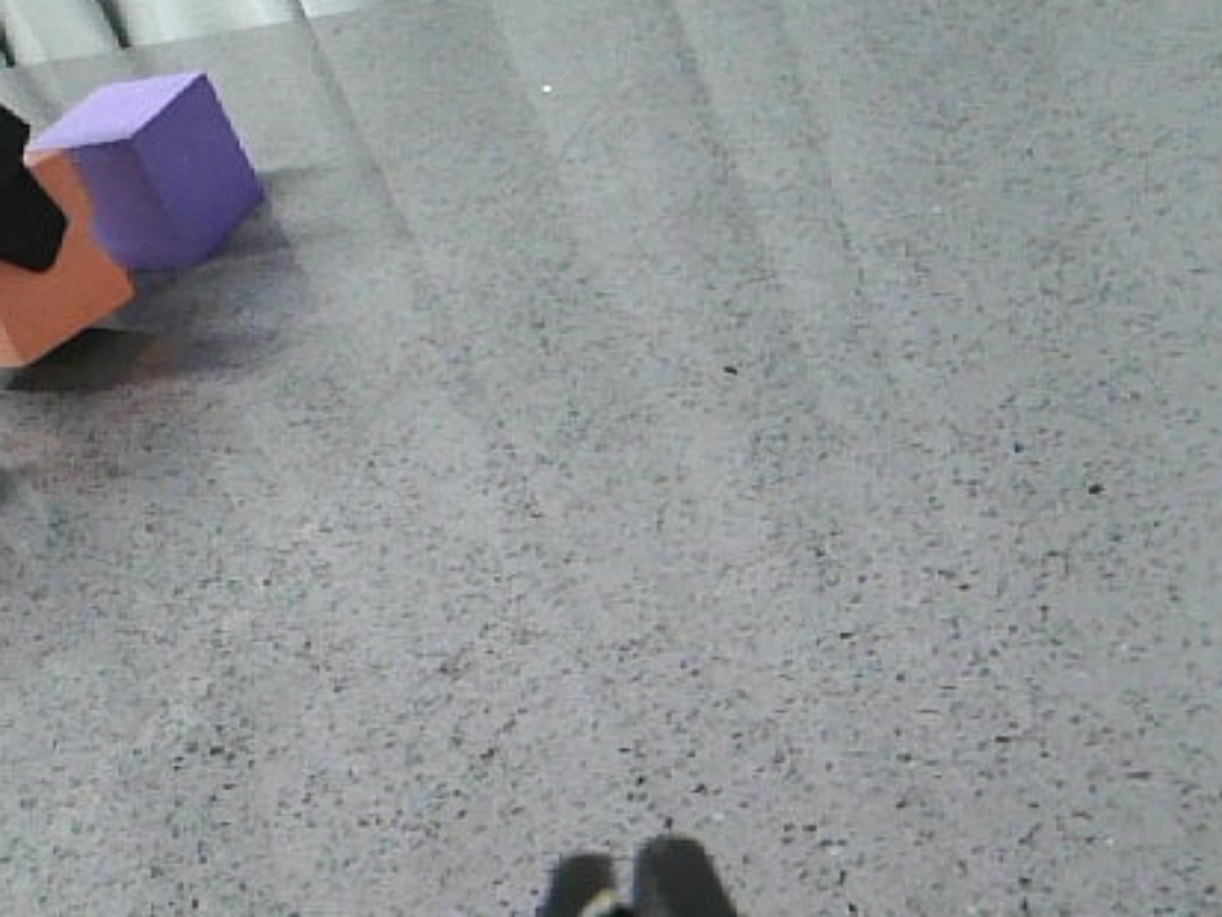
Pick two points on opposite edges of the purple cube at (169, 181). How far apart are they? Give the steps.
Real span: about 7.9 cm
Endpoints: (101, 90), (217, 244)
Apparent span = sqrt((217 - 101)^2 + (244 - 90)^2) = 193 px
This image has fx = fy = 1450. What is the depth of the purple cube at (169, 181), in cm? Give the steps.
Distance = focal length * real span / apparent span = 1450 * 7.9 / 193 = 59.4 cm
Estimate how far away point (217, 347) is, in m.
0.551
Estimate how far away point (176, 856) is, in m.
0.353
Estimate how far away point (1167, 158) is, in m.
0.462
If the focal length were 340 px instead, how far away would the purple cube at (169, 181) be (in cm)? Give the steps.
Distance = focal length * real span / apparent span = 340 * 7.9 / 193 = 13.9 cm
